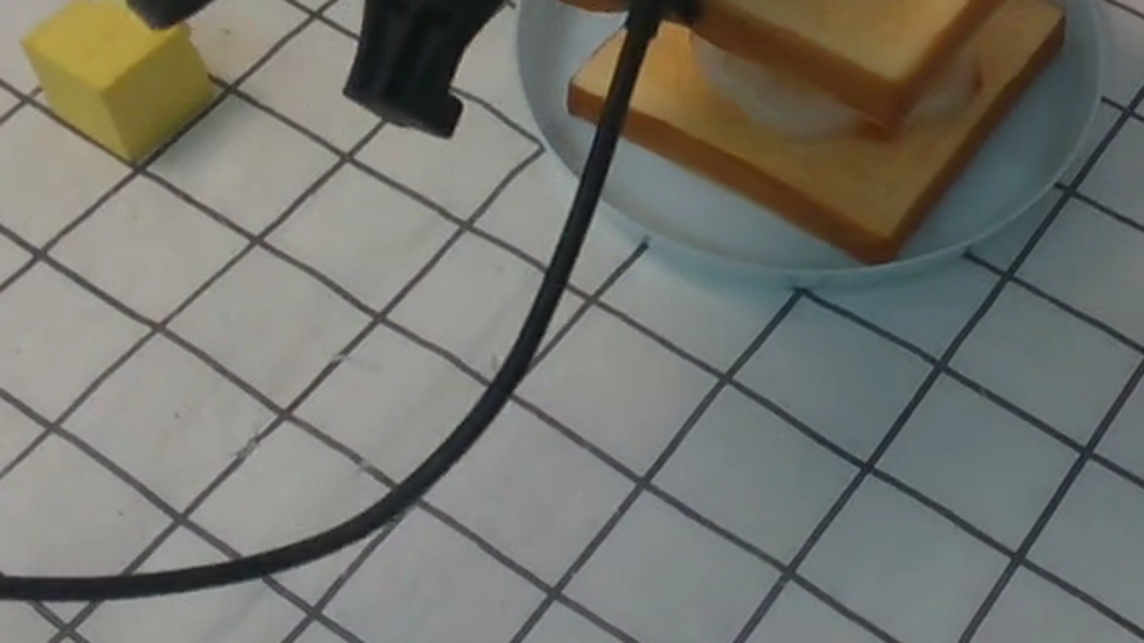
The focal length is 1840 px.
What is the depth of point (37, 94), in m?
0.595
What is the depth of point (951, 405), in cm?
53.1
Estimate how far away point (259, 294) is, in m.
0.551
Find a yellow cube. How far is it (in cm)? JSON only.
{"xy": [125, 80], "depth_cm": 55.7}
